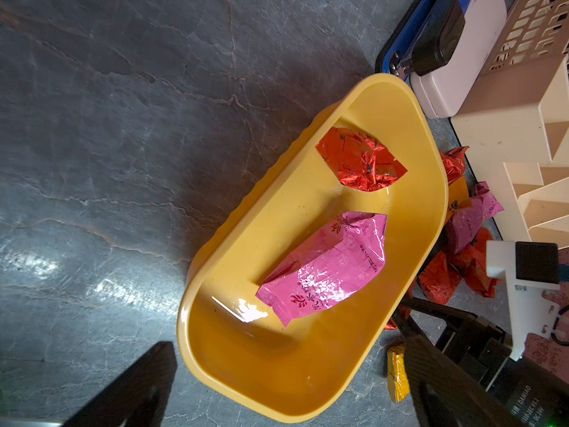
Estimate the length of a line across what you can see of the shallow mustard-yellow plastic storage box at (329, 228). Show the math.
Real size ~ 24.1 cm
Edges: (225, 395), (413, 94)
Size in the image = sqrt((413 - 225)**2 + (395 - 94)**2) = 355 px
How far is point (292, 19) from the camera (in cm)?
20.3
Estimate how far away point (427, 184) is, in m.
0.240
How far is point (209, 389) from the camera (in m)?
0.216
